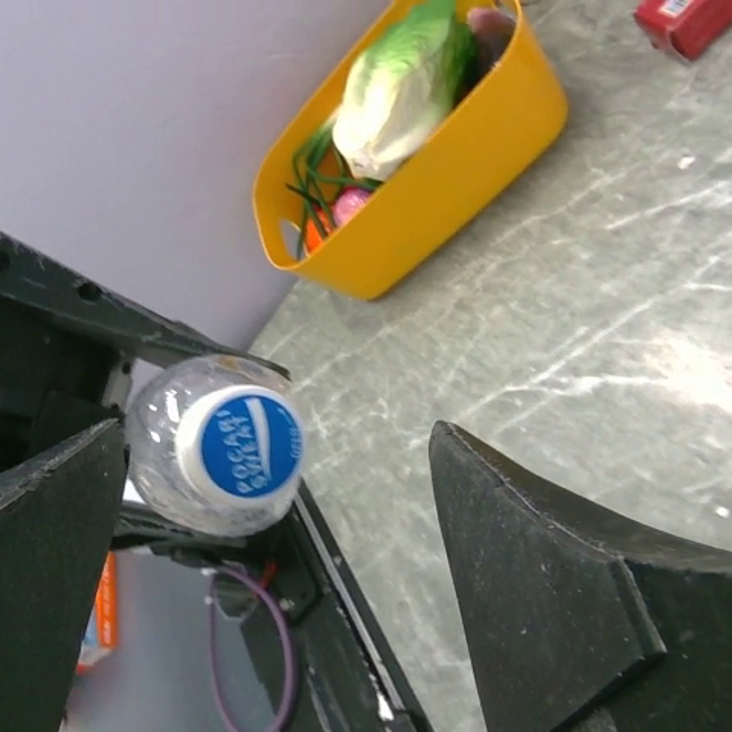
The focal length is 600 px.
(1) What is the lateral distance, with direction, from the gripper tips to the blue label near 252,435?
Solution: 0.5 cm to the left
(2) Am I to the right of the bottle near 215,438, meaning I should slide left? Return a boolean.
Solution: True
(3) Is the yellow basket near 510,118 within a radius of 24 cm around the gripper fingertips? Return a boolean.
Solution: False
